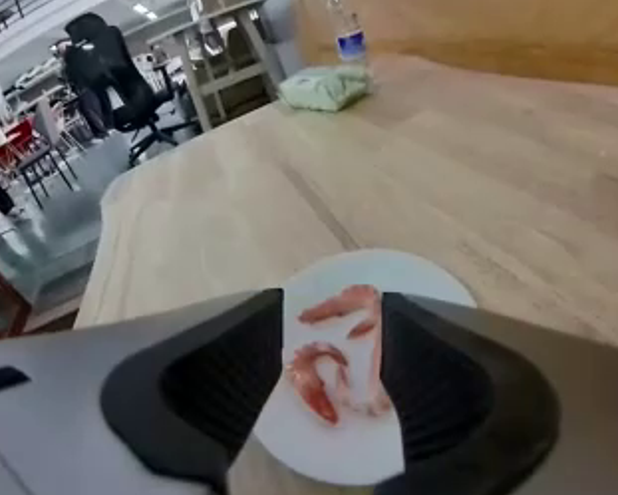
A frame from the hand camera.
What's the depth to the plate located at (348, 426)? No need to be exact. Answer in a sentence. Answer: The distance from the camera to the plate located at (348, 426) comes out to 174 mm.
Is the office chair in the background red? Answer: No, it is black.
dist the spot at (332, 175) to the plate located at (348, 426)? No need to be exact. Use a full sentence. Answer: The direct distance between the spot at (332, 175) and the plate located at (348, 426) works out to 269 mm.
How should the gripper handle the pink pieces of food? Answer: It should grasp them gently, one at a time, to avoid crushing them.
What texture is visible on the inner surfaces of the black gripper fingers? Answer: Parallel ridges
Hey, which is nearer the camera, the shrimp located at (322, 380) or the spot at (263, 167)? Use a full sentence. Answer: Depth-wise, of the shrimp located at (322, 380) and the spot at (263, 167), the nearer is the shrimp located at (322, 380).
